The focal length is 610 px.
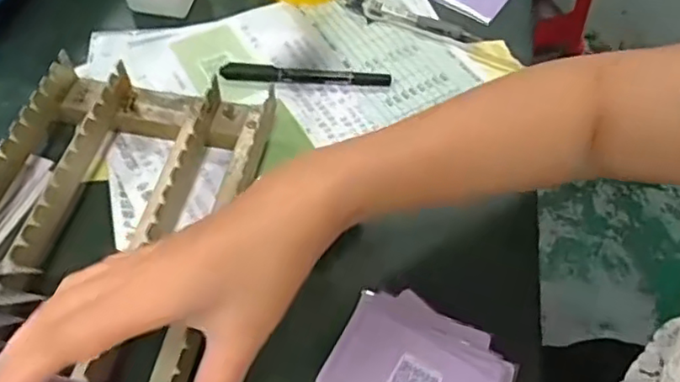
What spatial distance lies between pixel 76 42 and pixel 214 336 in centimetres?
35.6

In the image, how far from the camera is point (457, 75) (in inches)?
19.85

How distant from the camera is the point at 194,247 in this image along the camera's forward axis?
28.2 centimetres

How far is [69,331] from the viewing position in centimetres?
26.6

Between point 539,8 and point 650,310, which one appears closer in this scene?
point 650,310

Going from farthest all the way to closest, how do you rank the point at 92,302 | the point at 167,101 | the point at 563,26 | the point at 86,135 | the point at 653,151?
the point at 563,26, the point at 167,101, the point at 86,135, the point at 653,151, the point at 92,302

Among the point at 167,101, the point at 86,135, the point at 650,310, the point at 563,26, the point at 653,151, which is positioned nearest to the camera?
the point at 653,151

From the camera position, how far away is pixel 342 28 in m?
0.53

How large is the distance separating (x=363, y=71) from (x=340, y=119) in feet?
0.17

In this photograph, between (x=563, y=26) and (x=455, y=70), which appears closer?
(x=455, y=70)

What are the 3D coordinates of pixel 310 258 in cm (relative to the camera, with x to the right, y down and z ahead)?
(-1.3, 3.1, 29.0)

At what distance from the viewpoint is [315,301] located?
0.38 metres

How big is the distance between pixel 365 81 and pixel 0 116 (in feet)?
0.91

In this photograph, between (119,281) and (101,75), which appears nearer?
(119,281)

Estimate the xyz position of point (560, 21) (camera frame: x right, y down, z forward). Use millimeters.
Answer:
(549, -421, 1451)

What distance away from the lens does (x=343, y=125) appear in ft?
1.56

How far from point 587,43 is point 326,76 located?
4.220 feet

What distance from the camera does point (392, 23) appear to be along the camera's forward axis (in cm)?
53.4

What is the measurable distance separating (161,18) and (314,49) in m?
0.14

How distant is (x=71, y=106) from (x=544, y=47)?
1.29 metres

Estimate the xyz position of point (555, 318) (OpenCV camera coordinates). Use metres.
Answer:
(0.415, 0.245, 1.167)

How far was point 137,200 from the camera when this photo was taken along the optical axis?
0.43 metres

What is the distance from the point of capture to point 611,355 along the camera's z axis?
0.54m
